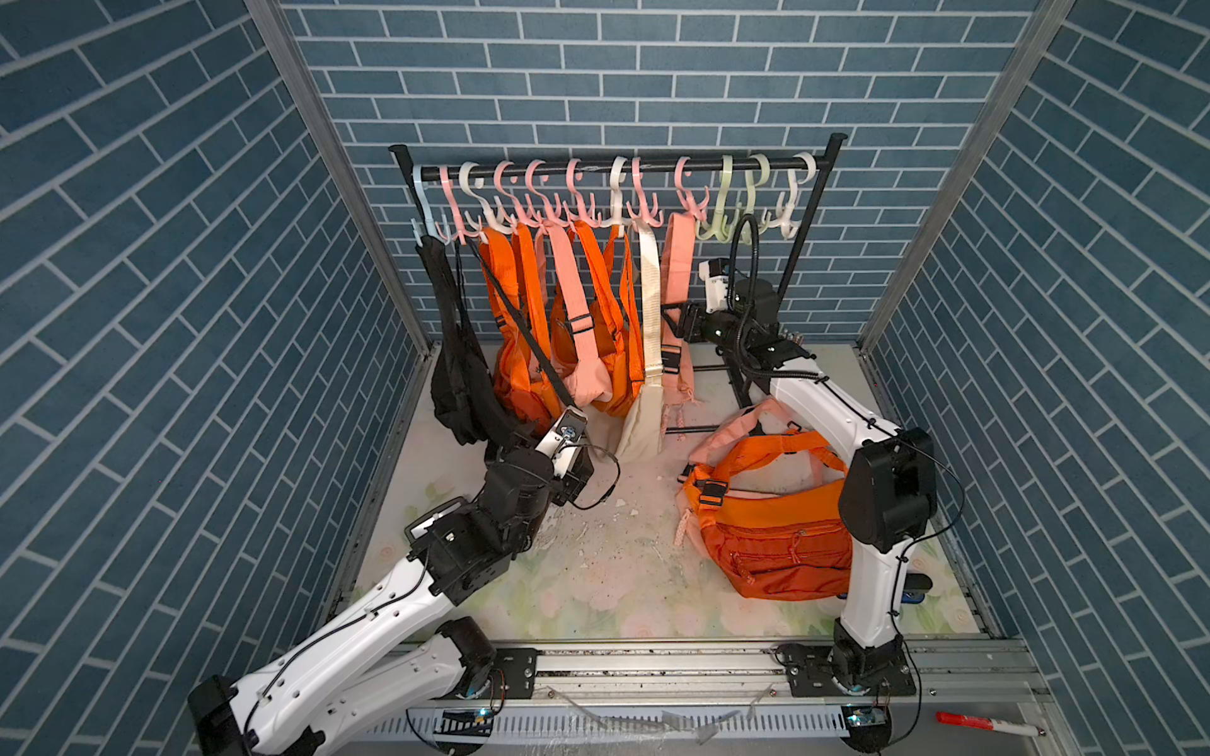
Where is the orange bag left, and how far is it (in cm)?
(525, 380), 88.2 cm
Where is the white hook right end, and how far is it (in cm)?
(784, 219), 76.9 cm
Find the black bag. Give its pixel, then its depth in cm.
(465, 402), 83.8 cm
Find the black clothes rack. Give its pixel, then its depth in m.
(418, 172), 0.644 m
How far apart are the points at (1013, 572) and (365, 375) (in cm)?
130.3
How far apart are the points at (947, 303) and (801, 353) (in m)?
0.52
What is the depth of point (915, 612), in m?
0.82
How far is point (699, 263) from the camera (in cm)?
80.7
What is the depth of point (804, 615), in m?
0.82
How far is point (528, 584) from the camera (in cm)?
84.6
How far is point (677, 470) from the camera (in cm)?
100.2
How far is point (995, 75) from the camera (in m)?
0.80
